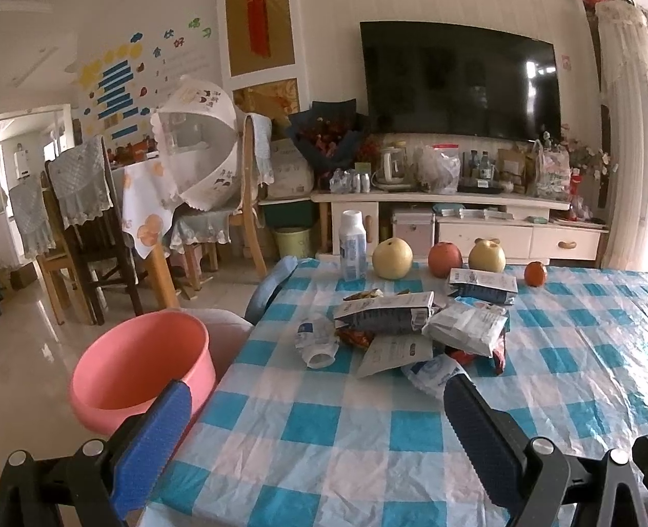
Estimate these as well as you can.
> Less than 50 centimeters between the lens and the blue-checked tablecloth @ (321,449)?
Yes
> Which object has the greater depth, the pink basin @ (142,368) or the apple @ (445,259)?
The apple
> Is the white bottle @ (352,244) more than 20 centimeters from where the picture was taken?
Yes
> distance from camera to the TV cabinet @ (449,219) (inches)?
59.3 inches
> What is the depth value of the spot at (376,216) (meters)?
1.571 meters
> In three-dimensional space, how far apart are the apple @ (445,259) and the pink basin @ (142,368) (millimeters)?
579 millimeters
